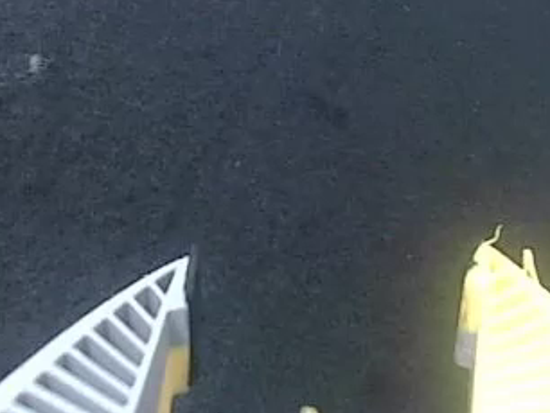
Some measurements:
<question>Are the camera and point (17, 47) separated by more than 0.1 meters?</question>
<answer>yes</answer>
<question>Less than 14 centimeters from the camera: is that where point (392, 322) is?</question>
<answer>no</answer>
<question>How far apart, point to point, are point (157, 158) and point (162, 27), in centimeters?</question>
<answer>8.2 centimeters</answer>
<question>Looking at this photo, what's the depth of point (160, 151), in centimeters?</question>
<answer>32.4 centimeters</answer>
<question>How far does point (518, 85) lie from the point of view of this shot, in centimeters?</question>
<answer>39.5 centimeters</answer>
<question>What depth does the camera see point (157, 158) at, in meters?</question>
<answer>0.320 meters</answer>
